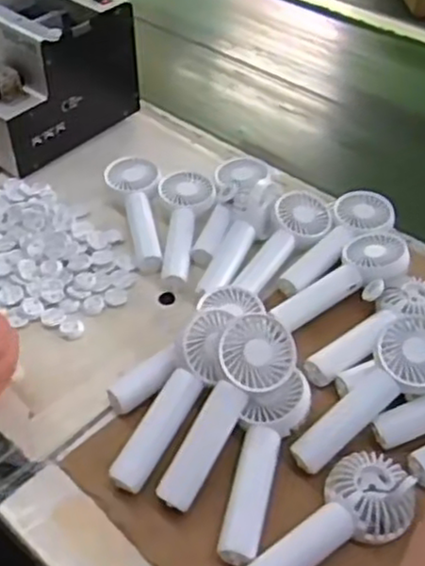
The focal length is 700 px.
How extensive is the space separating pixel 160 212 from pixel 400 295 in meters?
0.24

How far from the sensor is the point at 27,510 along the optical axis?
486 millimetres

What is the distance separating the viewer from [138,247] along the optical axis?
65.6 cm

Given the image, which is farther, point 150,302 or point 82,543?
point 150,302

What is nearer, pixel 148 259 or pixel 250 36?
pixel 148 259

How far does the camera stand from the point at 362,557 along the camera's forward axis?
46.8 cm

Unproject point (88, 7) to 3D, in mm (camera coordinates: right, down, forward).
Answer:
(-130, -288, 713)

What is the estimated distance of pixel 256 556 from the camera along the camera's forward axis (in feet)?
1.50

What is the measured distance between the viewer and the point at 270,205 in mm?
664

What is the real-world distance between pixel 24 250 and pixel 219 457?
0.928 feet

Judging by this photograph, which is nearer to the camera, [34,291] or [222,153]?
[34,291]

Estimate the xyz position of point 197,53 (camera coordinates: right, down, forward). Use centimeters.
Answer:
(-2.2, -32.9, 98.3)

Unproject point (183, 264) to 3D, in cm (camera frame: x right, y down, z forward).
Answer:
(-2.6, -1.7, 63.5)

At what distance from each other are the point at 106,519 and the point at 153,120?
488mm

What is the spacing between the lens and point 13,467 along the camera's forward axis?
518 millimetres

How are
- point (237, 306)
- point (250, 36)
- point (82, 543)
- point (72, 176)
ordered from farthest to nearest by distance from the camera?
1. point (250, 36)
2. point (72, 176)
3. point (237, 306)
4. point (82, 543)

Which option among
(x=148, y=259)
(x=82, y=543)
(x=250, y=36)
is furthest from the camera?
(x=250, y=36)

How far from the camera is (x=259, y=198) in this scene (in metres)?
0.65

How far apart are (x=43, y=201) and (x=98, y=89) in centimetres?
14.9

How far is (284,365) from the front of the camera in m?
0.51

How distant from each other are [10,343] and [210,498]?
7.00 inches

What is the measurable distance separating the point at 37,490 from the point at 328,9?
2.854ft

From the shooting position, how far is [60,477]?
19.83 inches
